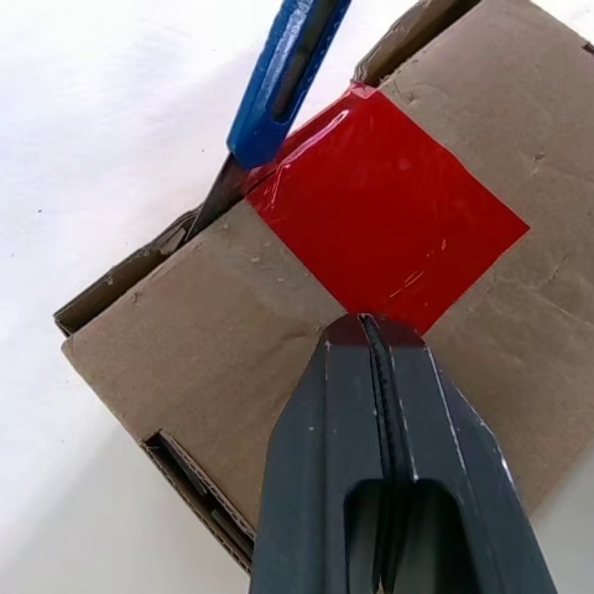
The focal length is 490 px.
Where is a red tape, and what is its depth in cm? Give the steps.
Location: (383, 214)
Endpoints: (301, 131), (462, 292)
Span in the image = sqrt((462 - 301)**2 + (292 - 131)**2) = 228 px
Physical span ~ 5.4 cm
Depth = focal length * physical span / span in the image = 490 * 5.4 / 228 = 11.6 cm
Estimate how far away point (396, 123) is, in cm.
11.8
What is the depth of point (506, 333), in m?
0.103
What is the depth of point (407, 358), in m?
0.079
